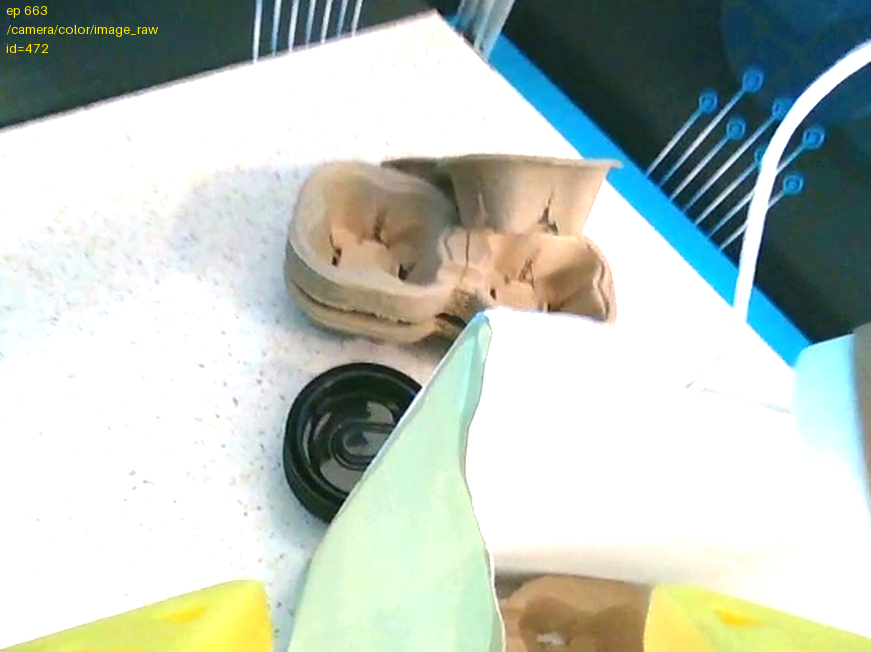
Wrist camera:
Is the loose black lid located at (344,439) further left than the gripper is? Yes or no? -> Yes.
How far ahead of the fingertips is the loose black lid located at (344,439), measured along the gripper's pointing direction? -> About 23.9 centimetres.
